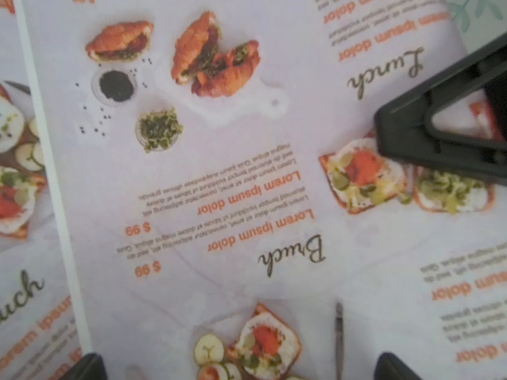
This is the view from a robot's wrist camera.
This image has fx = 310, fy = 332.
in gripper frame, up/down to the top menu at x=235, y=198?
Answer:
32 mm up
What lateral offset do the fingertips have to make up to be aligned with the top menu at x=235, y=198?
Answer:
2 mm left
How far is it, along the gripper's heading, from the fingertips to the top menu at x=235, y=198?
Answer:
approximately 43 mm
